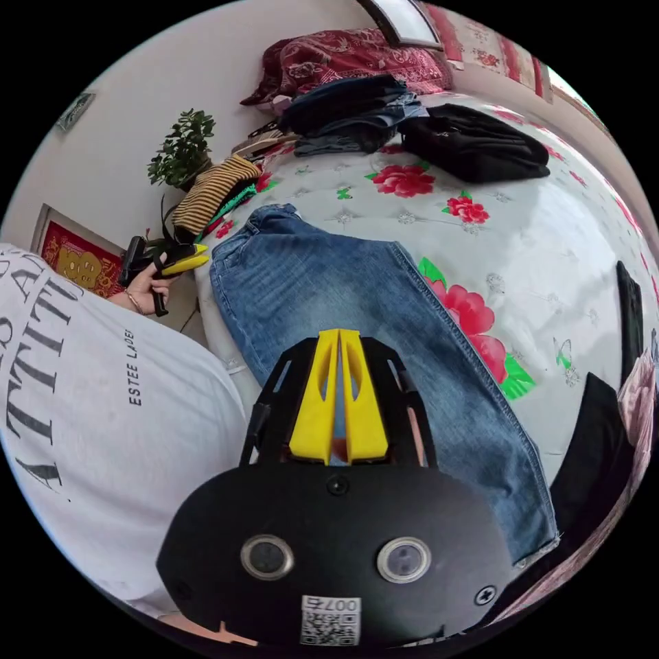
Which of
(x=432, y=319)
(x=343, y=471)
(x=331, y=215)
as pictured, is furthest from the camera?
(x=331, y=215)

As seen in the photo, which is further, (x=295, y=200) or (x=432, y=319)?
(x=295, y=200)

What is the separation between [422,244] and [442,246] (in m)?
0.04

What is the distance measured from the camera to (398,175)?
370mm

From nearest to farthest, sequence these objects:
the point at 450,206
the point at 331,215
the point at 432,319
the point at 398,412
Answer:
the point at 398,412 < the point at 432,319 < the point at 450,206 < the point at 331,215

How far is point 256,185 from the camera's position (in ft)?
1.95

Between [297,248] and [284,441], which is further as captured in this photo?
[297,248]

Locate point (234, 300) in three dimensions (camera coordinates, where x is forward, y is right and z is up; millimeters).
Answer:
(368, -202, 76)

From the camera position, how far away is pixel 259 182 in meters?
0.60

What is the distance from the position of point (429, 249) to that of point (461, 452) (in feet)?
1.05

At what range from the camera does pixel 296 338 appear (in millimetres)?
309

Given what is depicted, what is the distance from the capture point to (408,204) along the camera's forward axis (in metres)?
0.34

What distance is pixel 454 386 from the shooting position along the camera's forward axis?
211 millimetres

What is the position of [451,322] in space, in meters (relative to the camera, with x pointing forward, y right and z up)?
(0.206, 0.146, 0.017)

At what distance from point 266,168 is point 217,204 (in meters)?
0.32

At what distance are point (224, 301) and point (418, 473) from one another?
435 millimetres

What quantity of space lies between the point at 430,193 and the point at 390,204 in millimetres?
100

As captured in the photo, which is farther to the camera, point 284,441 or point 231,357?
point 231,357

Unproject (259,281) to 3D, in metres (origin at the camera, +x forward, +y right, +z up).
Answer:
(0.356, -0.141, 0.110)

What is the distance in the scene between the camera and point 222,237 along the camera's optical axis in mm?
556

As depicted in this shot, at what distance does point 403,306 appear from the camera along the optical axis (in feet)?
0.80

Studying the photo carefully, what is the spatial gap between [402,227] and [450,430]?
0.36 metres

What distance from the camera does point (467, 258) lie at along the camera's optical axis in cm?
26.7
